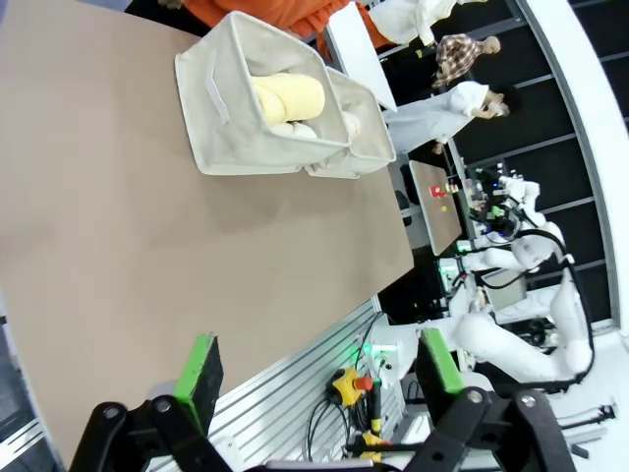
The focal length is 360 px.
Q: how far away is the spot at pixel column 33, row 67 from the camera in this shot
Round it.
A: 30 cm.
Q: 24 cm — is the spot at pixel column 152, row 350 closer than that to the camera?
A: No.
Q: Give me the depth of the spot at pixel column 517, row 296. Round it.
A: 269 cm.
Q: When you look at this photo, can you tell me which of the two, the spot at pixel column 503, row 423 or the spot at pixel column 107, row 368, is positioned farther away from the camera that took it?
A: The spot at pixel column 107, row 368.
